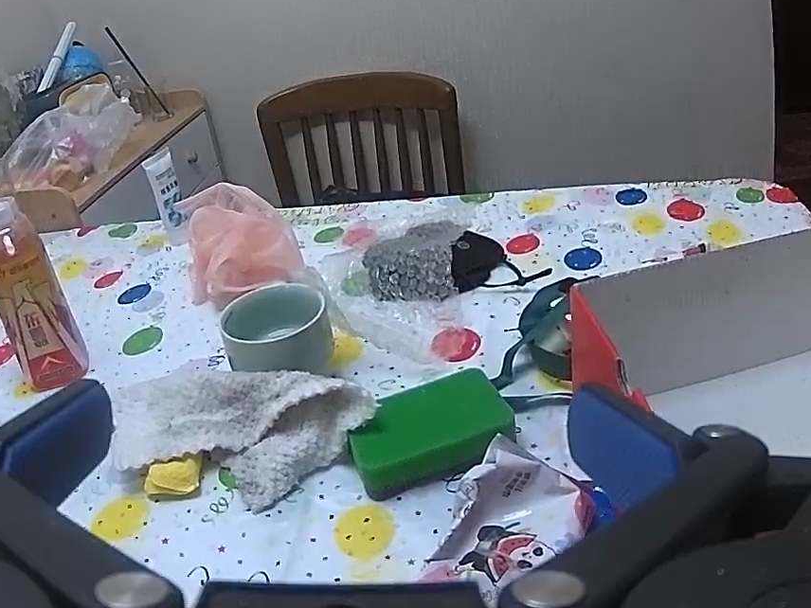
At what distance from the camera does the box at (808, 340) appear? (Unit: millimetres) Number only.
440

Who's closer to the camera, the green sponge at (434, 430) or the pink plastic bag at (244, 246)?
green sponge

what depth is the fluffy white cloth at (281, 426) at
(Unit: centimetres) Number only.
47.9

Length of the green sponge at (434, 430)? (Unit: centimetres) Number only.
10.7

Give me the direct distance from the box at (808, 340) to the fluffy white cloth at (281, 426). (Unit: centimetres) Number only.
39.5

